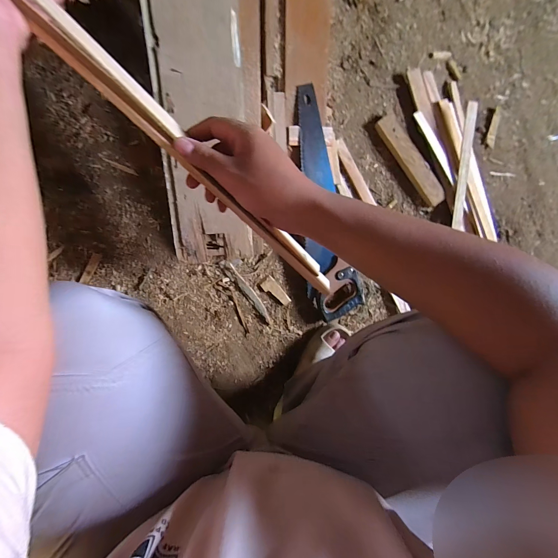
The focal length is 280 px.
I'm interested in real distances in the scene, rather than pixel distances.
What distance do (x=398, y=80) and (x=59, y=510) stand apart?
957mm

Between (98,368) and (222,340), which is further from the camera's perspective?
(222,340)

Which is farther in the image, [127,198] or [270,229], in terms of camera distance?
[127,198]

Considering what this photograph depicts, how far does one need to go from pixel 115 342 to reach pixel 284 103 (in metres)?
0.55

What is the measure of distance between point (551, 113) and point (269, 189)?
1.01m

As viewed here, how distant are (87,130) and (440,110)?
81.7 cm

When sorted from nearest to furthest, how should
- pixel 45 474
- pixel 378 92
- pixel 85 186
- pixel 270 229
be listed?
pixel 45 474 → pixel 270 229 → pixel 85 186 → pixel 378 92

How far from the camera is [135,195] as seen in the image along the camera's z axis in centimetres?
61.0

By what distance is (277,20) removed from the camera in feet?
1.75

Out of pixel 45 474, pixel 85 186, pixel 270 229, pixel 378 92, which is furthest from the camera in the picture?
pixel 378 92

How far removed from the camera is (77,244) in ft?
1.93

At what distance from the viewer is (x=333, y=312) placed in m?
0.66

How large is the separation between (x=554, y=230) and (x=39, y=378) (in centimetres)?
113.9

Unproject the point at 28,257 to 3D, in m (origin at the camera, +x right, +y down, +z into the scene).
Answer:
(-0.184, -0.016, 0.205)

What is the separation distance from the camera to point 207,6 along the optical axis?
0.40 meters

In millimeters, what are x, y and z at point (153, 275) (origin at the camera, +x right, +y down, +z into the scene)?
(-283, -9, 629)

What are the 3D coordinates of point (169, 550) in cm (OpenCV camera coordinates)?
(-8.3, 20.5, 21.0)

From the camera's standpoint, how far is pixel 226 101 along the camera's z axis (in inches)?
17.16

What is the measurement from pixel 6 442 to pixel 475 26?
115.1cm

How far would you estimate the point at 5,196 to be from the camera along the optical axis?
199 mm

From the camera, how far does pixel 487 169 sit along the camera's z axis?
0.75m

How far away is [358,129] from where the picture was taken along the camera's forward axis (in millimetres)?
692
